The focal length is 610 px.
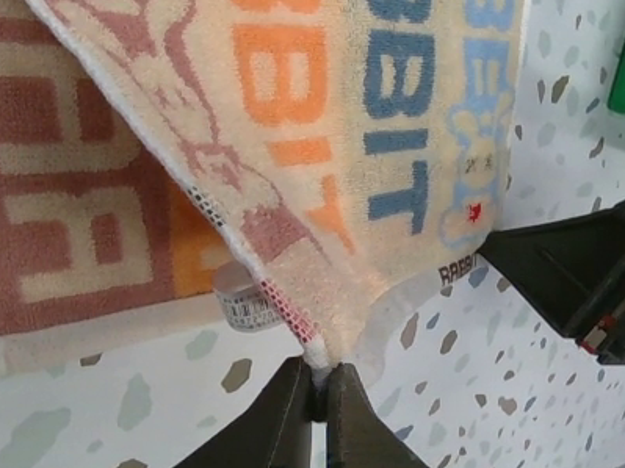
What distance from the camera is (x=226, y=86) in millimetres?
210

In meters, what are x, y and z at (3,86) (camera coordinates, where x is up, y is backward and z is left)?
(0.040, -0.174, 0.084)

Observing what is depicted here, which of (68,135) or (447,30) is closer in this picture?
(68,135)

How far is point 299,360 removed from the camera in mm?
140

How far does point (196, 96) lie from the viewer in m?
0.20

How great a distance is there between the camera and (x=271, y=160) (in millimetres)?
228

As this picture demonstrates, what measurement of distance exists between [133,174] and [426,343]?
0.651 ft

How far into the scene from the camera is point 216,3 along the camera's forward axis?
0.20m

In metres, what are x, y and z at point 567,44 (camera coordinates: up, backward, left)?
(0.110, -0.350, -0.148)

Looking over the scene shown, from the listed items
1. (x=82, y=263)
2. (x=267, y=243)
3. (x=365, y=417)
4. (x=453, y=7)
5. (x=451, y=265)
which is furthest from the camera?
(x=451, y=265)

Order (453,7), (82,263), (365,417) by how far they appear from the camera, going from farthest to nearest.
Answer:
(453,7), (82,263), (365,417)

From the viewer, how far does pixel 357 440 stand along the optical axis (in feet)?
0.30

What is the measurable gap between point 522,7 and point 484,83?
4.9cm

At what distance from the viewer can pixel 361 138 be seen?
25.5 cm

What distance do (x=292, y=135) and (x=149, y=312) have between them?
8.3cm

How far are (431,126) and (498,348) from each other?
0.584 feet

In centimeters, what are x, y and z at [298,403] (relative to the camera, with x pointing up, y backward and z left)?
(-3.2, -11.4, 0.3)

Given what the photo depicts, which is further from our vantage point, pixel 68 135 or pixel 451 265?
pixel 451 265

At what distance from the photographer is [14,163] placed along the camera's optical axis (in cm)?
18.0

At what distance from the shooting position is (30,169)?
18.2 centimetres

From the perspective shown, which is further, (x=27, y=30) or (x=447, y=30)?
(x=447, y=30)

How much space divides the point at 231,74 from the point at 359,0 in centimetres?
6.2

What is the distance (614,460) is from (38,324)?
2.011 ft
